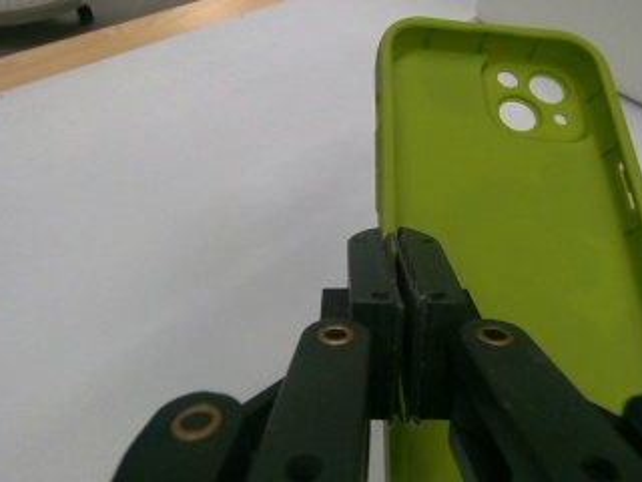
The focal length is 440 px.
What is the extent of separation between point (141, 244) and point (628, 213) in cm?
23.2

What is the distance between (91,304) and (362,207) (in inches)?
6.15

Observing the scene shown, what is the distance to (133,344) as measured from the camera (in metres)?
0.215

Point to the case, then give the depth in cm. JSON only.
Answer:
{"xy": [522, 231], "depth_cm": 10.7}

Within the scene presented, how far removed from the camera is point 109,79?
354 mm

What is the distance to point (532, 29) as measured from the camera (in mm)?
135

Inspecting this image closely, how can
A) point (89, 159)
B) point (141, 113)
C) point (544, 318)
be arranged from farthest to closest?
point (141, 113) > point (89, 159) > point (544, 318)

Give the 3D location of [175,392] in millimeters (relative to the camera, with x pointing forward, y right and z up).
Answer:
(200, -65, -68)

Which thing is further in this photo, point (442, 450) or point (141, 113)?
point (141, 113)

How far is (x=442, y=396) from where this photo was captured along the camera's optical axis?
75 millimetres

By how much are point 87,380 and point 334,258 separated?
13.2cm

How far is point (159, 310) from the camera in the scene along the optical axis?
0.226 metres

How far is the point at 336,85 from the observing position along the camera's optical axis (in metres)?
0.345

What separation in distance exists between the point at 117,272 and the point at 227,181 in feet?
0.277

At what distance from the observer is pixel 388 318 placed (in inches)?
2.93

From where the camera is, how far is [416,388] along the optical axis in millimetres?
76

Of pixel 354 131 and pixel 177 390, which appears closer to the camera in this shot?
pixel 177 390

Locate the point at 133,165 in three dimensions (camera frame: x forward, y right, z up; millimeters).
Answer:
(292, -122, 49)
